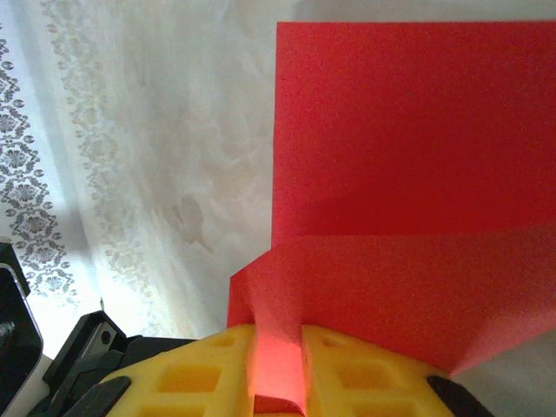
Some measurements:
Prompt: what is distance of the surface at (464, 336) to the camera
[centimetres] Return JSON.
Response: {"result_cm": 6.3}

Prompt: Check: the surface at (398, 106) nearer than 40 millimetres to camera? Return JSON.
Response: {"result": false}

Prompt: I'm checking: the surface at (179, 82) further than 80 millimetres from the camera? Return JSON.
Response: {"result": true}

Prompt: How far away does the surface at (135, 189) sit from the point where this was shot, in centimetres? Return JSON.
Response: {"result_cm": 24.7}

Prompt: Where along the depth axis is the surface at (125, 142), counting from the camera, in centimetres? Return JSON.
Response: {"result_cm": 23.5}

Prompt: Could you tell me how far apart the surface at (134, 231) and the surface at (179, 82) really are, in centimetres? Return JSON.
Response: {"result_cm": 17.3}

